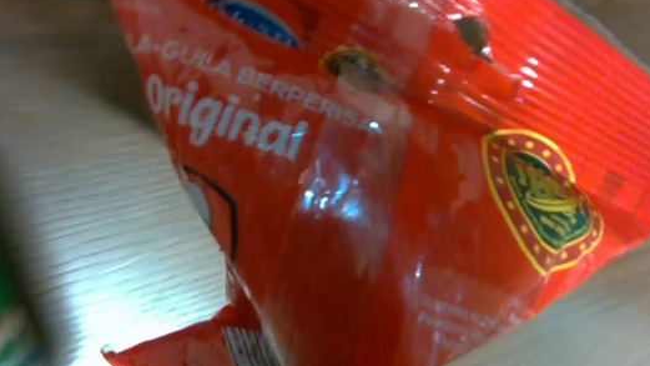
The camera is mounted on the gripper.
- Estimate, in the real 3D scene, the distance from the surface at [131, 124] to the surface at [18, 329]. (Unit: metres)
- It's about 0.086 m.
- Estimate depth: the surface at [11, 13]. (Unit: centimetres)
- The camera is 15.2 cm from the surface at [11, 13].
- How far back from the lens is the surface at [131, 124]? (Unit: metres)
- It's roughly 0.174 m from the lens.
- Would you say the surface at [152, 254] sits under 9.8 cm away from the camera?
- No.
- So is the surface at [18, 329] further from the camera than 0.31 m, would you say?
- No.
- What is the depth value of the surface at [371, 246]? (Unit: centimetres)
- The depth is 7.6 cm.
